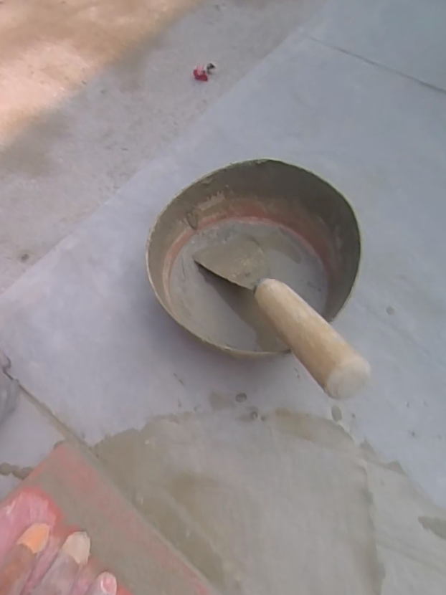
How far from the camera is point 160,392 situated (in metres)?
0.37

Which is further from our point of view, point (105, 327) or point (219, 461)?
point (105, 327)

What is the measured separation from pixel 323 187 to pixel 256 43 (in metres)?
0.36

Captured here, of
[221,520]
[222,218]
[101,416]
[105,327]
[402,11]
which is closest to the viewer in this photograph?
[221,520]

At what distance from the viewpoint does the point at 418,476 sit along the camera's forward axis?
0.34 metres

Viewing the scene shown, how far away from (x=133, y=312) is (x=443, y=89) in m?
0.52

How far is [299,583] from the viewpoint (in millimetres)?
306

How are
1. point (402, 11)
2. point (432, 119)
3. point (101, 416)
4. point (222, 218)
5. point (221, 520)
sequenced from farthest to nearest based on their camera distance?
point (402, 11) → point (432, 119) → point (222, 218) → point (101, 416) → point (221, 520)

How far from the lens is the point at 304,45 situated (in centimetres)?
61.1

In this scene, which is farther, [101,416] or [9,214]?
[9,214]

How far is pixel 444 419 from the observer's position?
0.36 m

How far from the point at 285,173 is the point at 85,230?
8.80 inches

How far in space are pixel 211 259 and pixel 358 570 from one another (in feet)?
0.96

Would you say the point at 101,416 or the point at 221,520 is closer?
the point at 221,520

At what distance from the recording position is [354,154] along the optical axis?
0.51m

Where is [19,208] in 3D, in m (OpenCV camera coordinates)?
(-0.235, -0.102, 0.478)

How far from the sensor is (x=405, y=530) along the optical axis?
0.32 meters

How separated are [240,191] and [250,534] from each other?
0.31 m

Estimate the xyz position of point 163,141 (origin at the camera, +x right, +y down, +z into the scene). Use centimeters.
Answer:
(-7.4, -19.6, 52.0)

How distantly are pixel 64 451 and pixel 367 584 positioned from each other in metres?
0.26

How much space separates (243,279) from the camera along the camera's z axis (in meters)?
0.39

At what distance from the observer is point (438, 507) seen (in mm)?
326

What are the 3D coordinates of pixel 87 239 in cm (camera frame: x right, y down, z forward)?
(-14.7, -6.3, 45.1)
